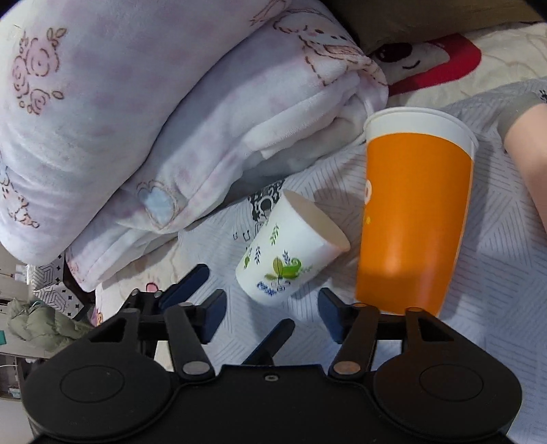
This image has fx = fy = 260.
**Suppose the paper cup at (299, 241) was accidentally set down in the tall orange cup at (420, 151)'s spot. To return it, should it go right or left in this view?
Options: right | left**
left

**Suppose the lens faces north horizontally: is the tall orange cup at (420, 151) more to the west or east of the image centre?
Options: east | west**
east

